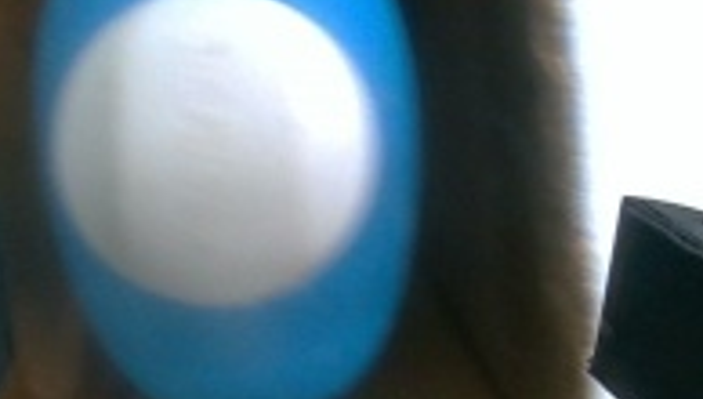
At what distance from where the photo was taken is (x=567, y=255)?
0.102m

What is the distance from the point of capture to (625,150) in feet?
0.932

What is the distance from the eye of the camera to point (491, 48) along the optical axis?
128mm

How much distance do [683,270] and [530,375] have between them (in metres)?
0.048

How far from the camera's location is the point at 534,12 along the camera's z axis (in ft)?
0.363

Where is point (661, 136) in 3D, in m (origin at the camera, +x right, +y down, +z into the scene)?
(0.103, -0.021, 0.285)

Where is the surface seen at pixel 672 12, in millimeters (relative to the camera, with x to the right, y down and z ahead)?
(103, -61, 276)

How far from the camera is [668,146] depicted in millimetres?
286

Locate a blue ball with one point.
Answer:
(230,146)

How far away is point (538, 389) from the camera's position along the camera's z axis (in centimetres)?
12.8

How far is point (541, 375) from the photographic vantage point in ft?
0.411

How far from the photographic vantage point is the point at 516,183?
12.6 centimetres

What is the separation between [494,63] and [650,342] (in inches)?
2.02
